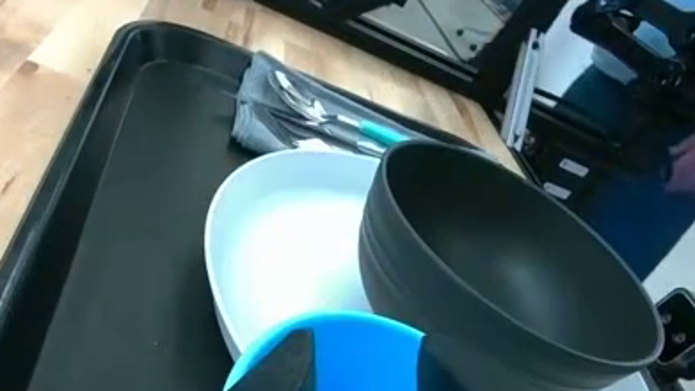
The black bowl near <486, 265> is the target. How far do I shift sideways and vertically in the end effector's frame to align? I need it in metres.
Right by 0.084m; down by 0.060m
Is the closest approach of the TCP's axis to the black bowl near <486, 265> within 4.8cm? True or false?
False
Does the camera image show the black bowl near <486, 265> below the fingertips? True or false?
False
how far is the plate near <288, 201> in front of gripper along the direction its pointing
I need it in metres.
0.229m
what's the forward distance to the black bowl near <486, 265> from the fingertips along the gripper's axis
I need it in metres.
0.203m
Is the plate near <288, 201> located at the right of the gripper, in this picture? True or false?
False
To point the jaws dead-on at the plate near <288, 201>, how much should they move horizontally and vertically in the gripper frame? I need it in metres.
Left by 0.027m; down by 0.031m
